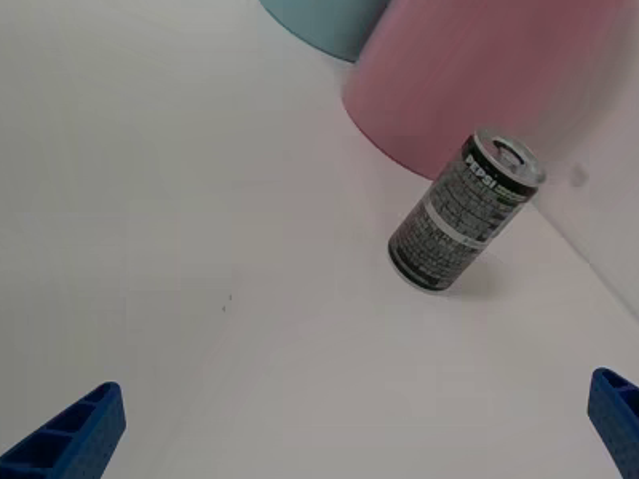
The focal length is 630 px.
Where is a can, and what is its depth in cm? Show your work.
Location: (464, 214)
Edge pixels: (410, 282), (518, 146)
Size in pixels = √((518 - 410)² + (282 - 146)²) = 174 px
Real size ≈ 11.0 cm
Distance from the camera = focal length × real size / size in pixels = 630 × 11.0 / 174 = 39.8 cm
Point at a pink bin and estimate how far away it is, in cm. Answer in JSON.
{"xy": [489, 23], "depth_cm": 44.4}
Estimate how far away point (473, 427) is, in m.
0.349
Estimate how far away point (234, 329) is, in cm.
31.4
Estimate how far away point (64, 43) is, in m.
0.406
